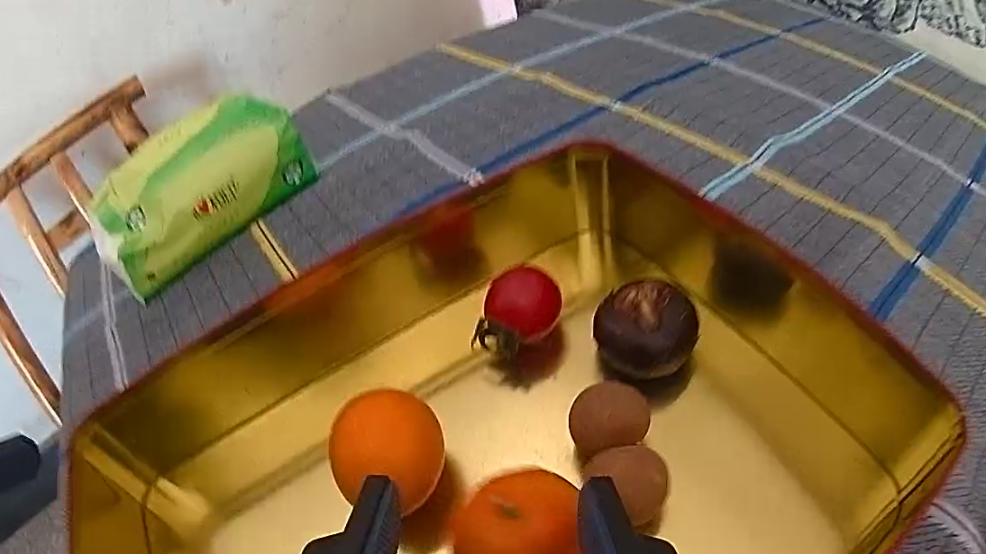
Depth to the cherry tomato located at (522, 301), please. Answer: 19.2 centimeters
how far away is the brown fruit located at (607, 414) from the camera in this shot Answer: 16.1 centimeters
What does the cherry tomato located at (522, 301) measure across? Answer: 2.6 centimeters
